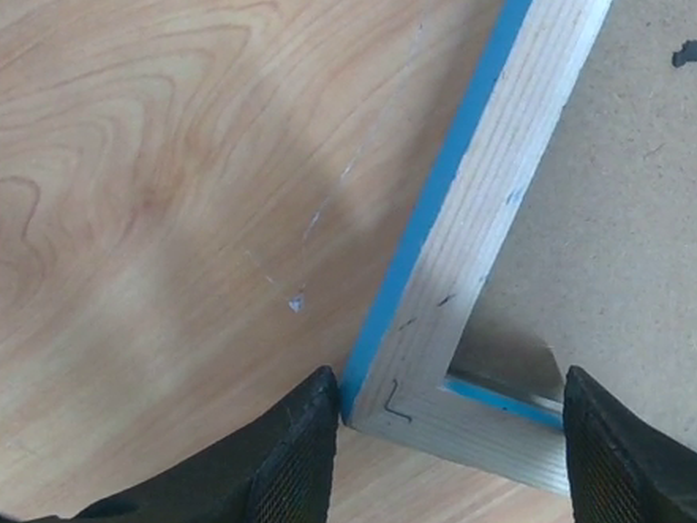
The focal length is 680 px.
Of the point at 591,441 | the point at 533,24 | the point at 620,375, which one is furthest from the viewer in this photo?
the point at 620,375

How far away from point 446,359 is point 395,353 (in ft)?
0.036

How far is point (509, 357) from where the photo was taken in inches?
5.92

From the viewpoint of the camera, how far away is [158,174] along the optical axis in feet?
0.465

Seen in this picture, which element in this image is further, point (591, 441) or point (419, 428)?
point (419, 428)

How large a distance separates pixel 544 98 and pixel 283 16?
5.4 cm

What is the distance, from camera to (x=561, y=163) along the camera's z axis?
0.465 ft

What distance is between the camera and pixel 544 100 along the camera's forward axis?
13.5cm

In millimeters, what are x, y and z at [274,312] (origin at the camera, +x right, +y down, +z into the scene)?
(-15, 11, 149)

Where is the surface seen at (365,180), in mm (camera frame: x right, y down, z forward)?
(4, -17, 145)

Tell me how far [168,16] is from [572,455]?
10.8 centimetres

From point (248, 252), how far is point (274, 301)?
0.038ft

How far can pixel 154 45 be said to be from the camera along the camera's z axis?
0.137 metres

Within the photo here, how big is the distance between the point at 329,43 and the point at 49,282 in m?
0.072

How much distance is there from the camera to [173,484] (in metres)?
0.087

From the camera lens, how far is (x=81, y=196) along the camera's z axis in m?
0.141

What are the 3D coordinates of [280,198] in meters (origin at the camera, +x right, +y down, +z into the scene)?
(-0.013, -0.013, 0.144)

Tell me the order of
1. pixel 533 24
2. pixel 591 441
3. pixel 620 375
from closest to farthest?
pixel 591 441, pixel 533 24, pixel 620 375

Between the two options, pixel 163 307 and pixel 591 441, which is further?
pixel 163 307

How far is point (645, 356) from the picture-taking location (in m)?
0.151

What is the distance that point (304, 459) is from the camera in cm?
9.3

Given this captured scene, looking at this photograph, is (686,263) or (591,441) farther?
(686,263)
